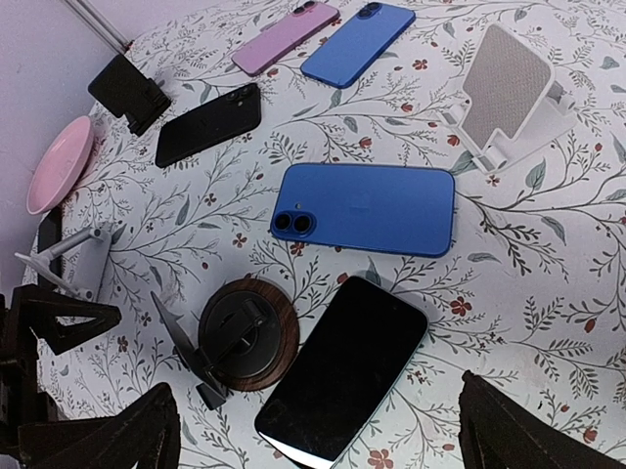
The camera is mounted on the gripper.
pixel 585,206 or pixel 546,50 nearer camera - Pixel 585,206
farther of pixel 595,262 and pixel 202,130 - Pixel 202,130
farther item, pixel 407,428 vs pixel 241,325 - Pixel 241,325
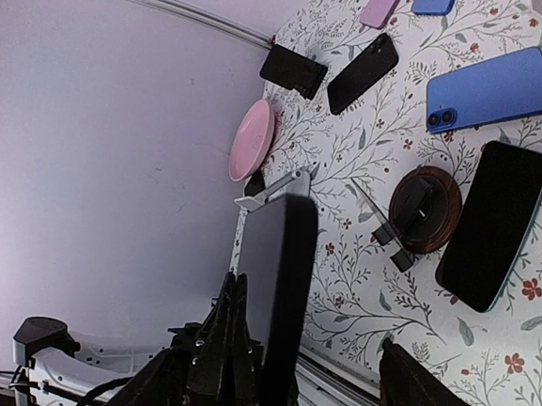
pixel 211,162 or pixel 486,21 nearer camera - Pixel 486,21
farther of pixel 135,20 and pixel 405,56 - Pixel 135,20
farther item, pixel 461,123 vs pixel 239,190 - Pixel 239,190
